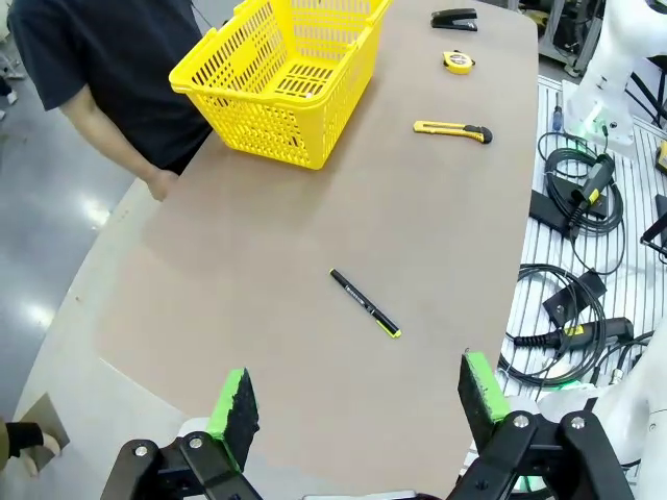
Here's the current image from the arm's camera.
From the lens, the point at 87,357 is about 1.397 m away.
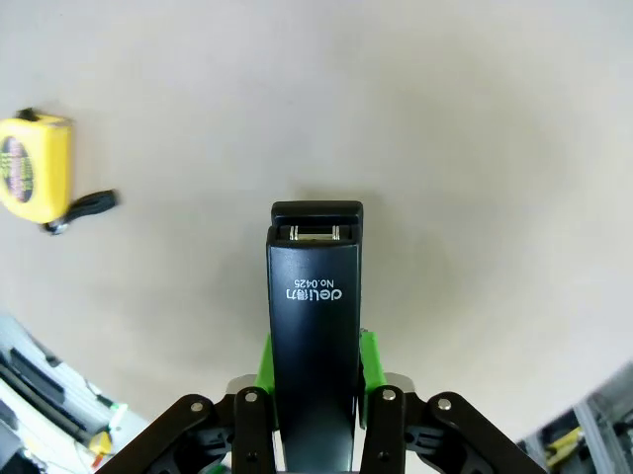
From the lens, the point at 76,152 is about 0.156 m away.
